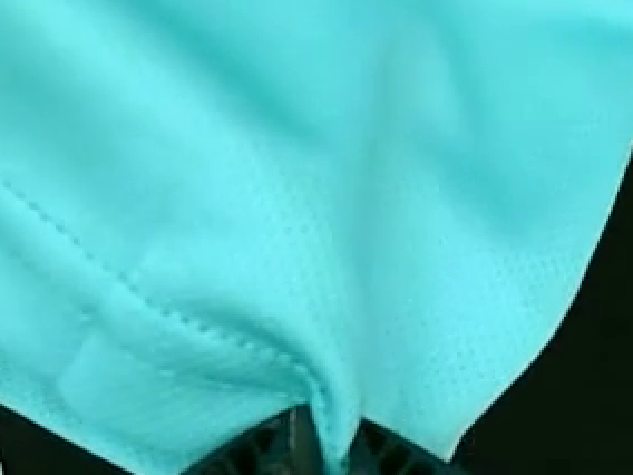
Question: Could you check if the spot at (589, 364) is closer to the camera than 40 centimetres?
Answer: Yes.

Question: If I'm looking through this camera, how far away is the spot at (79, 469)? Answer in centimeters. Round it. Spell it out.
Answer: Twenty-five centimetres.

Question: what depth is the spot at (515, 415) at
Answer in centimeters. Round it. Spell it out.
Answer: Twenty-four centimetres.

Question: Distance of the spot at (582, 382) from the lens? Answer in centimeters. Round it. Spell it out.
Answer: Twenty-three centimetres.

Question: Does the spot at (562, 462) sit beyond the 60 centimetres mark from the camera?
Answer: No.

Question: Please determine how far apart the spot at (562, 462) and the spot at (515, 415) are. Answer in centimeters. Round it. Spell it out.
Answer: Two centimetres.

